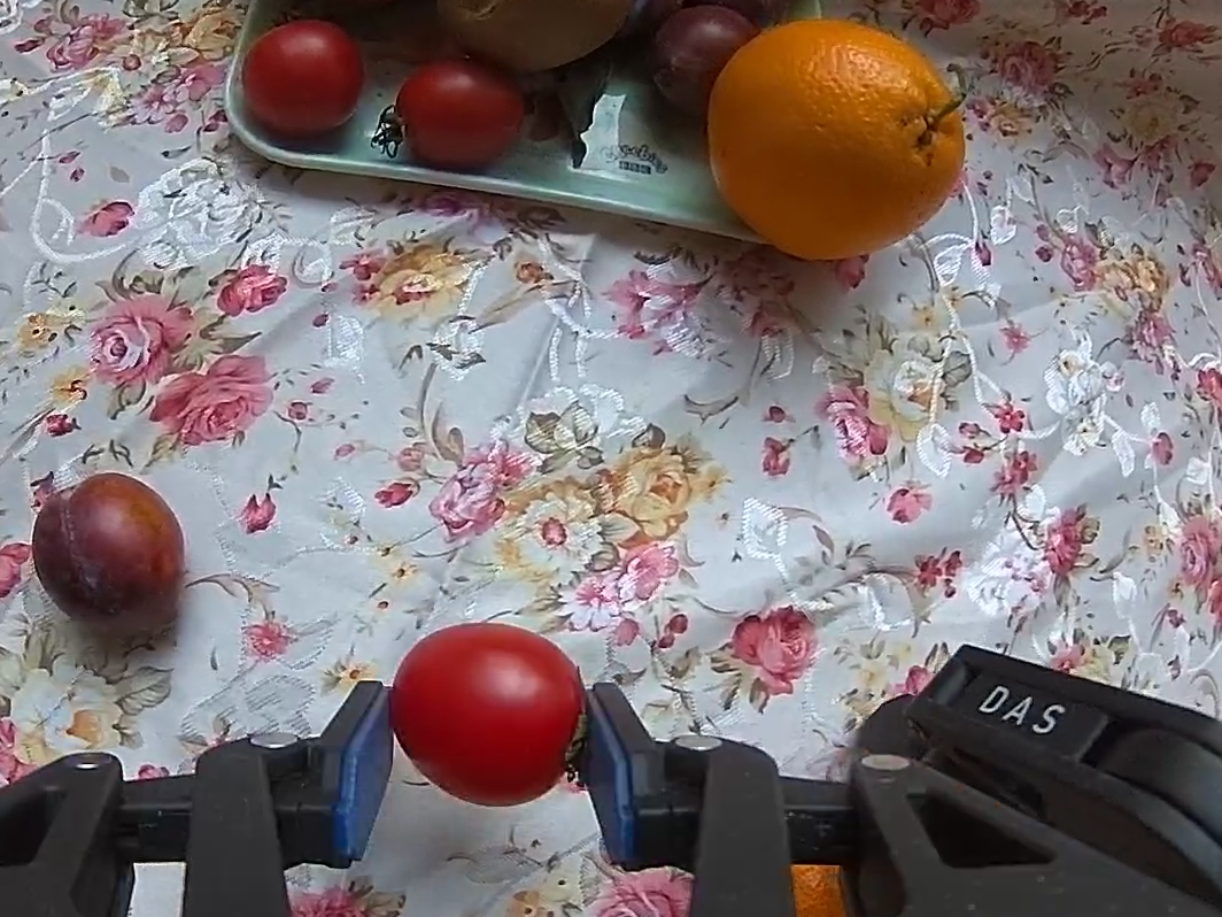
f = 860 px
(1) Moving from the little red tomato at column 482, row 700 to the big orange at column 833, row 124, does the horizontal pixel coordinate increase?
Solution: yes
(2) If a label said the big orange at column 833, row 124 is shorter than the little red tomato at column 482, row 700, would the label be inaccurate?
Solution: yes
(3) If this photo were rotated 360 degrees, which side would the big orange at column 833, row 124 be on, right or left?
Solution: right
